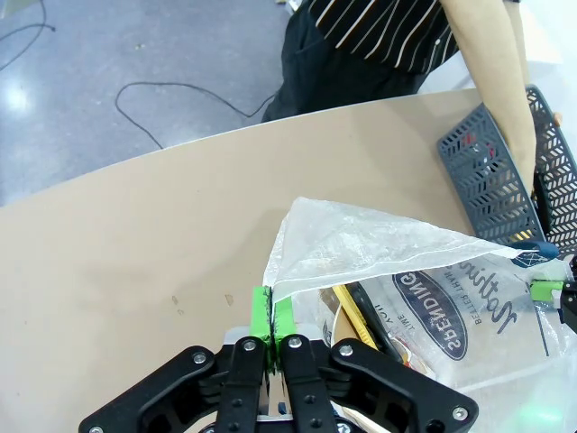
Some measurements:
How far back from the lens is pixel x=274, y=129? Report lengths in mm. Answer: 400 millimetres
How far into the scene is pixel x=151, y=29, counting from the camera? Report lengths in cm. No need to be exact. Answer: 136 centimetres
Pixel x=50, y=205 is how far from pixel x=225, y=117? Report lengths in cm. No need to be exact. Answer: 117 centimetres
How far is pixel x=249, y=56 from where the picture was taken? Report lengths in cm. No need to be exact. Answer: 147 centimetres
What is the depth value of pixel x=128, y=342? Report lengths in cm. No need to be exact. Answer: 30 centimetres
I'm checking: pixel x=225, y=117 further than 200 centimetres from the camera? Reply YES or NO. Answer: NO
